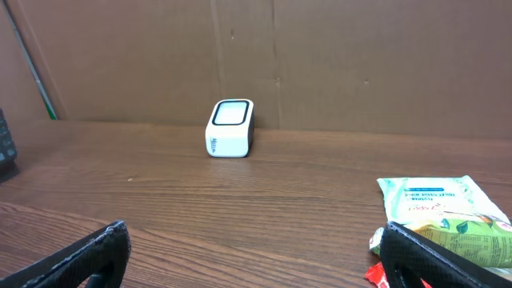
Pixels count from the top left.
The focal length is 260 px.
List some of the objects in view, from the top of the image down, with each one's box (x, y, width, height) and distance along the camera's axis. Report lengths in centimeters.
white cube device: [206, 99, 48, 59], 52.0 cm
green wet wipes pack: [378, 176, 134, 92], 26.7 cm

